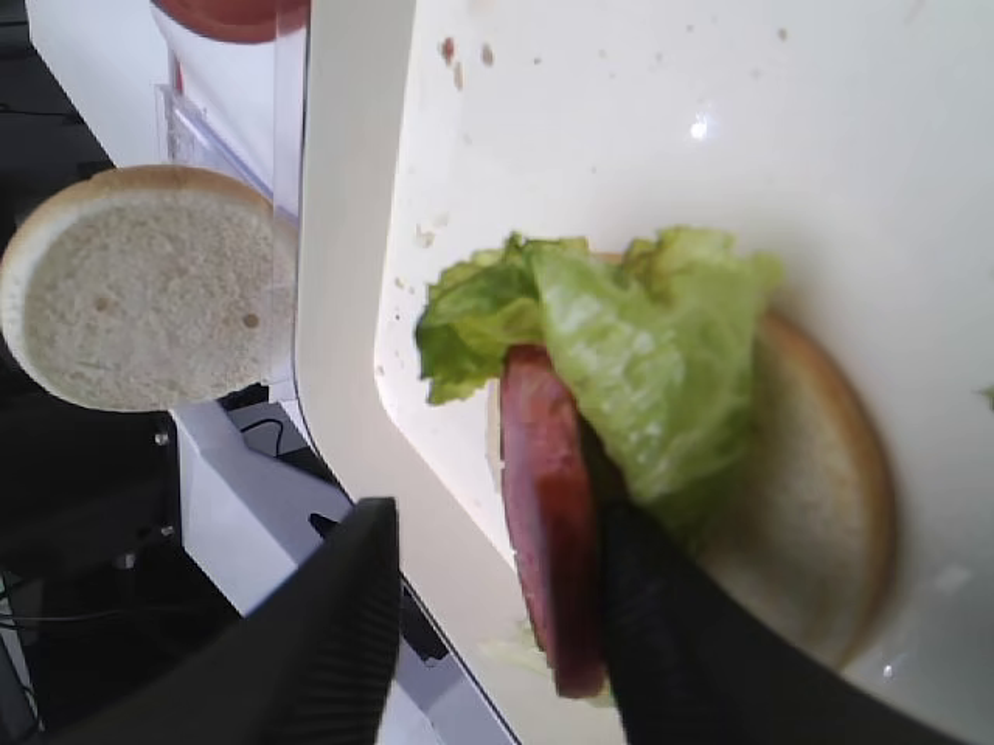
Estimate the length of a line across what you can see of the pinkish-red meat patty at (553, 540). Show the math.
Actual span ≈ 5.4 cm
Opposite edges: (534, 347), (569, 697)
Span in the image = sqrt((569 - 534)^2 + (697 - 347)^2) = 352 px
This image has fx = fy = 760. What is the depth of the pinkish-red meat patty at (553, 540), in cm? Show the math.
Distance from the camera = focal length * actual span / span in the image = 760 * 5.4 / 352 = 11.7 cm
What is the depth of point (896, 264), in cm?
11.0
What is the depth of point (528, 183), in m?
0.17
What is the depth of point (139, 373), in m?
0.26
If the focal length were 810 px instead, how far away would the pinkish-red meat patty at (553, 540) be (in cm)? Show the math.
Distance from the camera = focal length * actual span / span in the image = 810 * 5.4 / 352 = 12.4 cm
